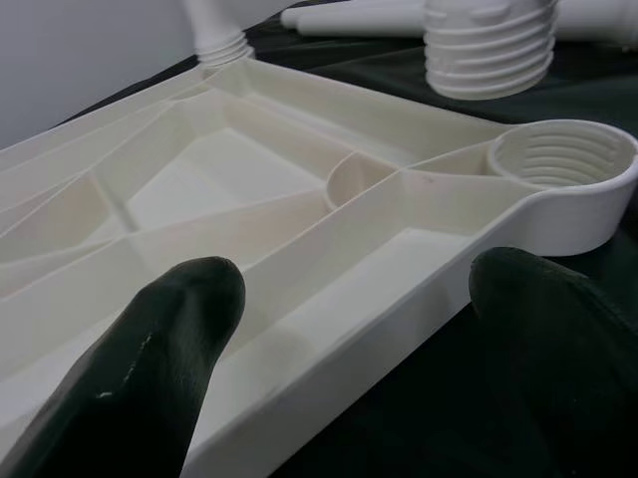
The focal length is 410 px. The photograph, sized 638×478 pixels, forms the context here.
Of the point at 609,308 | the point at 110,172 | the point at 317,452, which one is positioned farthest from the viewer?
the point at 110,172

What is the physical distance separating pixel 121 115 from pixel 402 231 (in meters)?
0.25

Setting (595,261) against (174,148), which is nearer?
(595,261)

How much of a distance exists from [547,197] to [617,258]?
4.3 cm

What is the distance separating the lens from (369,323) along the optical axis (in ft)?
0.38

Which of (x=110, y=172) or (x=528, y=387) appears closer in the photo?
(x=528, y=387)

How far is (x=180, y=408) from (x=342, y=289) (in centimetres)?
10.2

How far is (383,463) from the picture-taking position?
0.12 m

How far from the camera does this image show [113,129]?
0.30 meters

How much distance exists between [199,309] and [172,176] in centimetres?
23.3

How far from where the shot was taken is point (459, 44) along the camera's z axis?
156 mm

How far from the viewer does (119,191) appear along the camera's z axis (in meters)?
0.27

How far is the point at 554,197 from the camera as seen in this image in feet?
0.46

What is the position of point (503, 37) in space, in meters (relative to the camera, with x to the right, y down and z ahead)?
(0.067, -0.074, 0.148)

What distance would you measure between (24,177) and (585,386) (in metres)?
0.34

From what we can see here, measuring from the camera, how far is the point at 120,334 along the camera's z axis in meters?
0.06

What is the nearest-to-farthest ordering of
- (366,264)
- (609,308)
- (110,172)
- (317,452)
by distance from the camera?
1. (609,308)
2. (317,452)
3. (366,264)
4. (110,172)

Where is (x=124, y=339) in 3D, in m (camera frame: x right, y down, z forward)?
(-0.030, 0.015, 0.061)

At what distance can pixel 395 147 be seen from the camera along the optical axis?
243mm

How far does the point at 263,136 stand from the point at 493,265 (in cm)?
23.0

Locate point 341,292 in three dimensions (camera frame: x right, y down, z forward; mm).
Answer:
(8, 22, 164)

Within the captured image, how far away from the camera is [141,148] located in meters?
0.29

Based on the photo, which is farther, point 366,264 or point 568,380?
point 366,264
